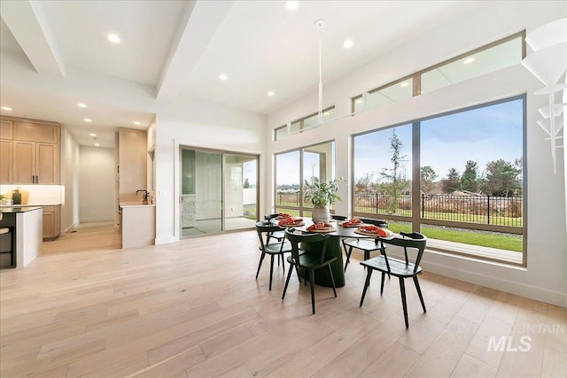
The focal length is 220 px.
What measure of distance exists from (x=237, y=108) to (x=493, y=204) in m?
5.98

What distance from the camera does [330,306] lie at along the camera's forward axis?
7.76 feet

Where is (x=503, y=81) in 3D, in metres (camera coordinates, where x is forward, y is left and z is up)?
(2.77, -2.80, 1.37)

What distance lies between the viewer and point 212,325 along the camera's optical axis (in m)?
2.06

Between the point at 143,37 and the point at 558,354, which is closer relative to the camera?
the point at 558,354

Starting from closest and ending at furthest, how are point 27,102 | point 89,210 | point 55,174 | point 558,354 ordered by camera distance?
point 558,354 < point 27,102 < point 55,174 < point 89,210

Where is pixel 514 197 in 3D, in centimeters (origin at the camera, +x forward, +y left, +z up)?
(281, -297, -11)

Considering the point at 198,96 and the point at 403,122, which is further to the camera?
the point at 198,96

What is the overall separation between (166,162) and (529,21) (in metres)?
6.41

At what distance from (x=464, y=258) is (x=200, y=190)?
18.5 ft

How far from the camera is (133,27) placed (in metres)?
3.16

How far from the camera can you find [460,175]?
129 inches

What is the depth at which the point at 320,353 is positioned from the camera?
5.55 ft

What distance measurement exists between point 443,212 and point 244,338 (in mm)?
3355

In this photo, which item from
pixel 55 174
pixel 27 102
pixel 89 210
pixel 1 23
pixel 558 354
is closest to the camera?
pixel 558 354

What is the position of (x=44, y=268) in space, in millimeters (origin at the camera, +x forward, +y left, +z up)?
(3486, 3823, -1277)

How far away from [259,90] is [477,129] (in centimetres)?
430

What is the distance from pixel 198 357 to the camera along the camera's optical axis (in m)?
1.67

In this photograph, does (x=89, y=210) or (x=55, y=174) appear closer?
(x=55, y=174)

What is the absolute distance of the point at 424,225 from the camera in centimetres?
359

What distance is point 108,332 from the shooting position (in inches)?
77.0

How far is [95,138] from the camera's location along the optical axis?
7.34 metres

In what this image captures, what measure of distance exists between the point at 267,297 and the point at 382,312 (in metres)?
1.25
